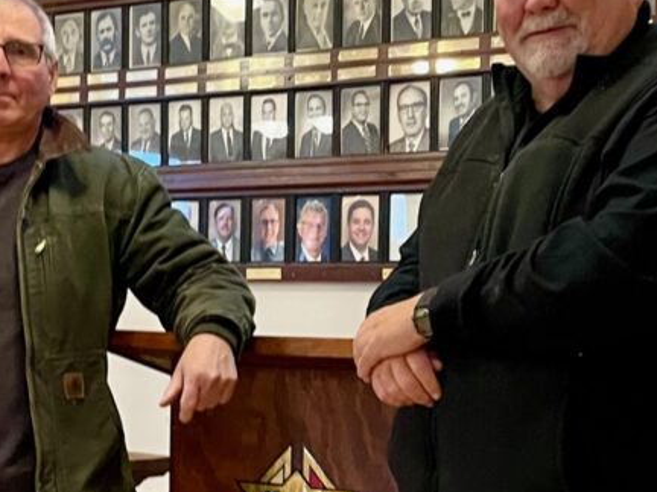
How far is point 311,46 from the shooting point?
11.0ft

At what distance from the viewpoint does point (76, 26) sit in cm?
369

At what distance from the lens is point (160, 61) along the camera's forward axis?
3.56 metres

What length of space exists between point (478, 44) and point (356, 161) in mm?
394

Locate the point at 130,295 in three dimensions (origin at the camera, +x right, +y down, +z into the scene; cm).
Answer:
(-52, 13, 360)

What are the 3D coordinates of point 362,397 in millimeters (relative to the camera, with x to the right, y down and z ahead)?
(44, 196, 1770)

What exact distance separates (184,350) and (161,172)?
183cm

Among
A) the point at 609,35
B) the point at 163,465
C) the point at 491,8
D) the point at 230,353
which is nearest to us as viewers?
the point at 609,35

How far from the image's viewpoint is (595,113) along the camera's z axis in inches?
54.8

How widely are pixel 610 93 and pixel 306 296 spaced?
1.99 m

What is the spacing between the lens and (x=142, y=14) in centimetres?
359

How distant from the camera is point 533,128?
1.48 metres

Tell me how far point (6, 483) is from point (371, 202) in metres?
1.60

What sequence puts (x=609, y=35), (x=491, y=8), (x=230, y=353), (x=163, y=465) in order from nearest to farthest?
(x=609, y=35), (x=230, y=353), (x=163, y=465), (x=491, y=8)

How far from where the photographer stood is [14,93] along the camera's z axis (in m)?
1.91

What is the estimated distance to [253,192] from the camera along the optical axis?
3398 mm

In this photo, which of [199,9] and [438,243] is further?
[199,9]

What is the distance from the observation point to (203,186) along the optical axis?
3467 millimetres

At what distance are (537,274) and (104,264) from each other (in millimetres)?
800

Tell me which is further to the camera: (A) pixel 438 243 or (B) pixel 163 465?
(B) pixel 163 465

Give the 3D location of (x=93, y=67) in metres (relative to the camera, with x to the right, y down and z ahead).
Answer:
(-0.63, -0.48, 3.67)

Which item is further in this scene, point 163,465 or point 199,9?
point 199,9

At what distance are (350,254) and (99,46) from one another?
3.11 ft
